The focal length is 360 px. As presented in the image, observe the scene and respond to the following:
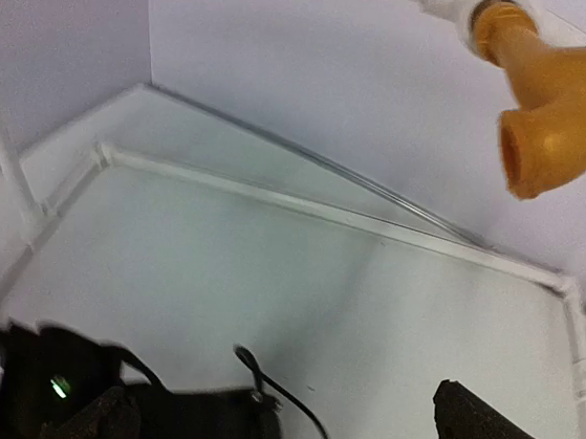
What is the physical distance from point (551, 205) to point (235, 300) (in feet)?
1.72

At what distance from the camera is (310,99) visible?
63.7cm

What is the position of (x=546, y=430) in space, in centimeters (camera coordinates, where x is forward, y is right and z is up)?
(36.5, 36.4, -29.5)

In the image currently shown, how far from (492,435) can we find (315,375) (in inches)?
14.11

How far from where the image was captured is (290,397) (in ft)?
1.22

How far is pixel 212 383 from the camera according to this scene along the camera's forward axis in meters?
0.37

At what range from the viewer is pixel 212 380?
37.0 centimetres

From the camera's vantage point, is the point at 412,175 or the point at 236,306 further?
the point at 412,175

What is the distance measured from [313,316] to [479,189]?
1.183 feet

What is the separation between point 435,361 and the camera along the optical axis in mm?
426

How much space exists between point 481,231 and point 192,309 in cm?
51.4

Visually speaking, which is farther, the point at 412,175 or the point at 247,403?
the point at 412,175

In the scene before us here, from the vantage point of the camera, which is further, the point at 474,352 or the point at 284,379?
the point at 474,352

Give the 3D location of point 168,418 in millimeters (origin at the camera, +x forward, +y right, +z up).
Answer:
(160, -64, -103)

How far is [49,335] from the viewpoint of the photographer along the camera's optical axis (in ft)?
0.52

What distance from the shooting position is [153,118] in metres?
0.69

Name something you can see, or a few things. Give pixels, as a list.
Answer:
- yellow-orange plastic faucet (559, 93)

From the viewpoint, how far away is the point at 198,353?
390 mm
